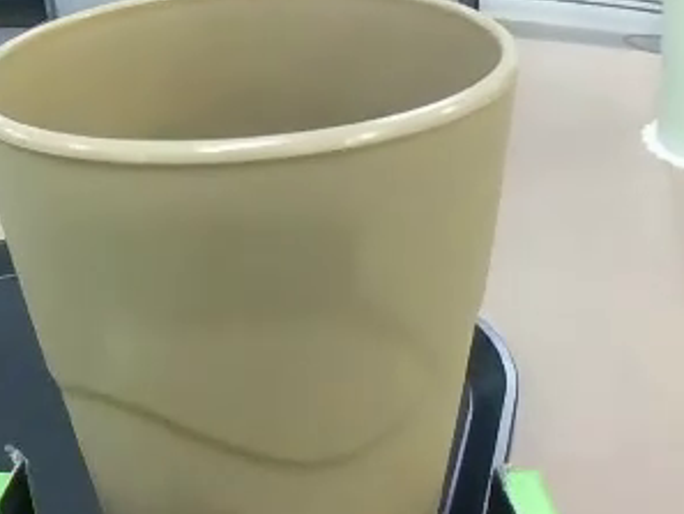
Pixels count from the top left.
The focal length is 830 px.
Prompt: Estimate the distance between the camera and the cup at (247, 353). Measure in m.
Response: Roughly 0.102 metres from the viewpoint.

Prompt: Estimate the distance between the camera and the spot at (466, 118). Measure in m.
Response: Roughly 0.100 metres from the viewpoint.

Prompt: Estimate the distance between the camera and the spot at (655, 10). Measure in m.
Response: Roughly 3.616 metres from the viewpoint.

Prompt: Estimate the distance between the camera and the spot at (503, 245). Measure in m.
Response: Roughly 0.387 metres from the viewpoint.

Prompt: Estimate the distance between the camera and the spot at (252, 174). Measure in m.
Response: Roughly 0.089 metres from the viewpoint.

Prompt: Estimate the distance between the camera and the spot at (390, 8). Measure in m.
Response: Roughly 0.148 metres from the viewpoint.

